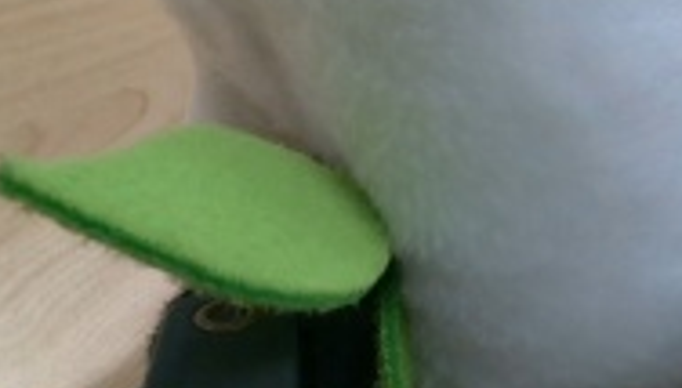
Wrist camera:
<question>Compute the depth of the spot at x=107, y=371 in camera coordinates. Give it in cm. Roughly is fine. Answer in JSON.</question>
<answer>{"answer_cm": 21}</answer>
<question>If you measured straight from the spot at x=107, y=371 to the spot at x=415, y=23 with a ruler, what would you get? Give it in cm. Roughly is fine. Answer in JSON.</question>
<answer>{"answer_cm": 18}</answer>
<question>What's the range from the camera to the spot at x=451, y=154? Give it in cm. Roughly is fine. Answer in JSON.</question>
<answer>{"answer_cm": 7}</answer>
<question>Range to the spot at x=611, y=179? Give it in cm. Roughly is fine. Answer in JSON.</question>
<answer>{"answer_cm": 6}</answer>
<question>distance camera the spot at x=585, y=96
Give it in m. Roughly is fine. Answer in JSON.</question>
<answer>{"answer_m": 0.06}</answer>
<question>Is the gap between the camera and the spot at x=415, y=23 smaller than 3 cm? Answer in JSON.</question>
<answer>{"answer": false}</answer>
